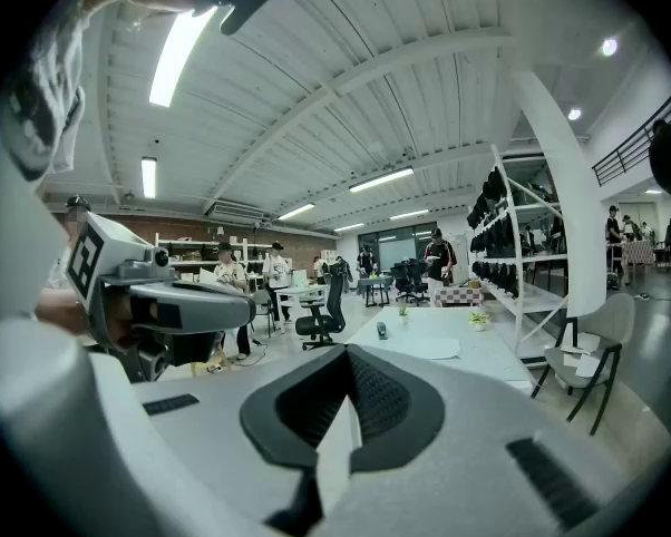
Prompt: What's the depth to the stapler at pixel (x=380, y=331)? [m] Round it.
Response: 0.69 meters.

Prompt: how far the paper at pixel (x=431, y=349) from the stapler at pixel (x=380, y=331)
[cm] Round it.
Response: 23 centimeters.

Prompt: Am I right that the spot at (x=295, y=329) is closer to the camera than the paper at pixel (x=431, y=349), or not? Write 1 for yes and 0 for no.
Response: 0

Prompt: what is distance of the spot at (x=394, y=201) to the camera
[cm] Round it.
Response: 443 centimeters.

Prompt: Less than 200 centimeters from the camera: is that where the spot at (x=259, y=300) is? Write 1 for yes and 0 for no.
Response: 0

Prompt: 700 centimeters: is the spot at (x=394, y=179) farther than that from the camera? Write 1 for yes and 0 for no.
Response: 0

